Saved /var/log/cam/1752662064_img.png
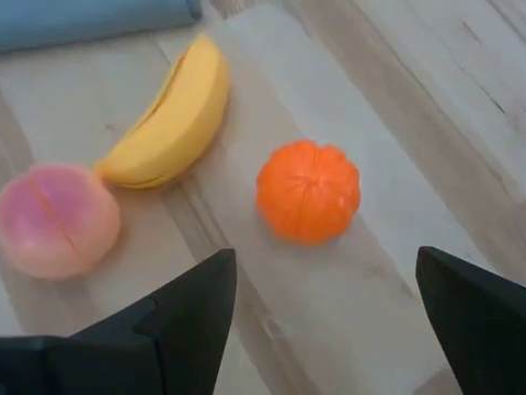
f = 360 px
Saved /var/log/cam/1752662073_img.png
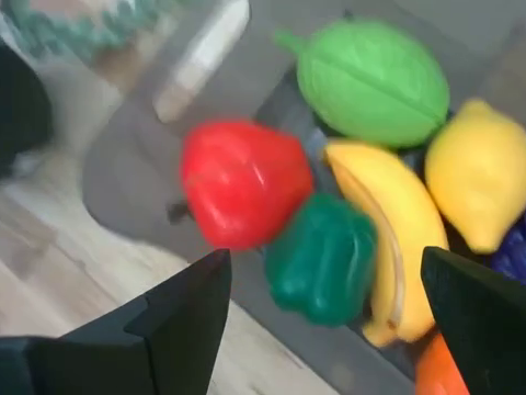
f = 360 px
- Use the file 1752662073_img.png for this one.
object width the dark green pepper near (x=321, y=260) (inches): 1.7
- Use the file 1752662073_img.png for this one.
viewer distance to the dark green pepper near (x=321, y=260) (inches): 5.4
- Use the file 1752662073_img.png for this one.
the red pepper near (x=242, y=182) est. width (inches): 2.1
